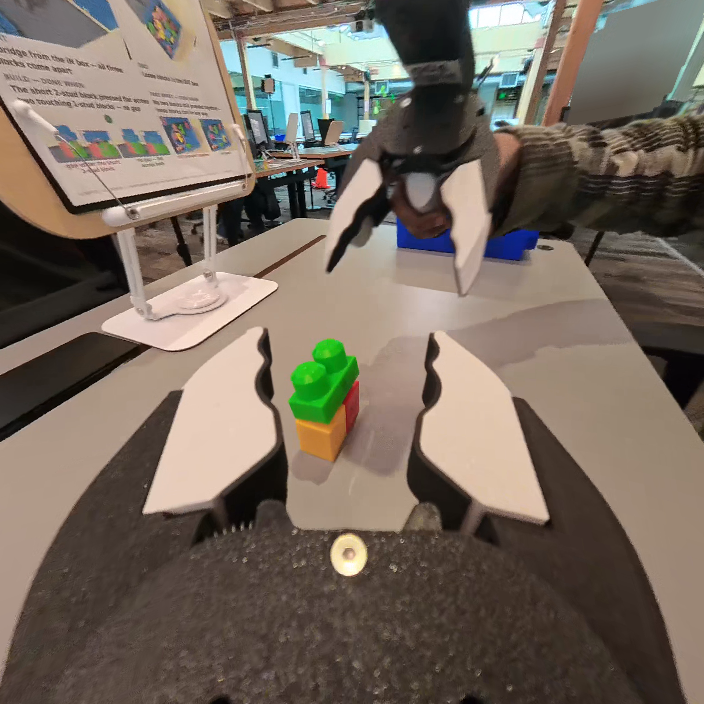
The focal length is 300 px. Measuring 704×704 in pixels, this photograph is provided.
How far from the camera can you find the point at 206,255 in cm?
49.9

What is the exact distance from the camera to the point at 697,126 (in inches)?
10.71

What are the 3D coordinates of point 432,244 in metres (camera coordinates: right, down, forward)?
(0.181, -0.241, 0.662)

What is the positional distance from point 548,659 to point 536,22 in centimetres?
782.0

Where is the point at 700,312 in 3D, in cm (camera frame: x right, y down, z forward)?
(222.7, -25.2, 188.9)

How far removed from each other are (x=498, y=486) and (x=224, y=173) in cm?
50.4

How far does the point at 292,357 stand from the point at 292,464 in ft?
0.479

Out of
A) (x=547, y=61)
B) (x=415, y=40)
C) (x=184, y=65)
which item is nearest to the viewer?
(x=415, y=40)

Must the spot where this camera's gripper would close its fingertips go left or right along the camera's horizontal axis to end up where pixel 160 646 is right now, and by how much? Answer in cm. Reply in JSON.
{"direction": "left", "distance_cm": 2.5}

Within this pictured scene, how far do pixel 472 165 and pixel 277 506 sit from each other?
0.793 feet

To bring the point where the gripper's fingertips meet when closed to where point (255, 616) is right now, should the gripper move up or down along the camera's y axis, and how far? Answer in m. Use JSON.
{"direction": "down", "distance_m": 0.048}

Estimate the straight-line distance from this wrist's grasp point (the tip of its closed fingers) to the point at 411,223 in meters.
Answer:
0.186

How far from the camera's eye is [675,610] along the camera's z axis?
0.551ft

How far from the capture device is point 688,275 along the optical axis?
7.723 ft

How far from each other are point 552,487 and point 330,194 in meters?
5.468

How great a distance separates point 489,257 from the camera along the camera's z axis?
2.083ft

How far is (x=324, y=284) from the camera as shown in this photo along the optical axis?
0.530 metres

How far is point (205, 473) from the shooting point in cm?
6.6

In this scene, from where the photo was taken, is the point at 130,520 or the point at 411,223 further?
the point at 411,223

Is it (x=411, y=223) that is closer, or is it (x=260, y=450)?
(x=260, y=450)

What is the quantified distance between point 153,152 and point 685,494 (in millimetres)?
584

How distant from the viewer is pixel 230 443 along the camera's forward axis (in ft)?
0.238

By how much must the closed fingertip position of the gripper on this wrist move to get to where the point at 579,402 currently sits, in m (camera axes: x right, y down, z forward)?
(0.229, 0.060, 0.153)

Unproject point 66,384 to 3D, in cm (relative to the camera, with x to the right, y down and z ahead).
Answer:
(-31.0, 3.6, 32.1)

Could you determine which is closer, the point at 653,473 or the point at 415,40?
the point at 415,40

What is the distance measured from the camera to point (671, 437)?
262 mm

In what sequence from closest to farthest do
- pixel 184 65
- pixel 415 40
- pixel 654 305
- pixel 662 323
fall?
pixel 415 40 → pixel 184 65 → pixel 662 323 → pixel 654 305
